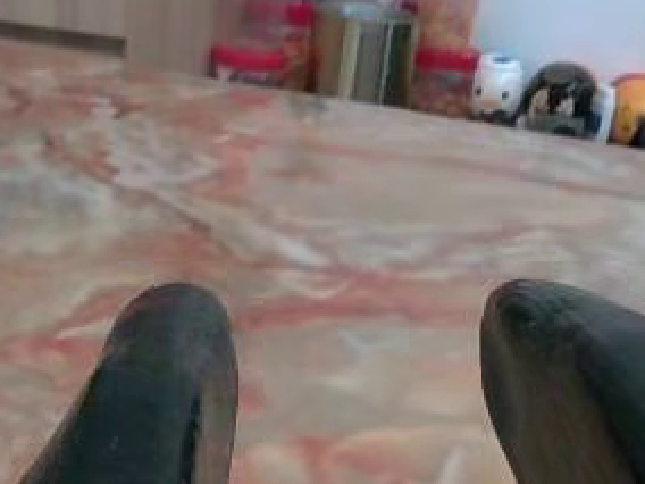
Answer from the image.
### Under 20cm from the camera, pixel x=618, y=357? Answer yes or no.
yes

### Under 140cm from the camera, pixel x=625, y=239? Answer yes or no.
yes

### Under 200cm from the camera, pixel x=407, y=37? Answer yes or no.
yes

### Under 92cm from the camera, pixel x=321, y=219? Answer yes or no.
yes

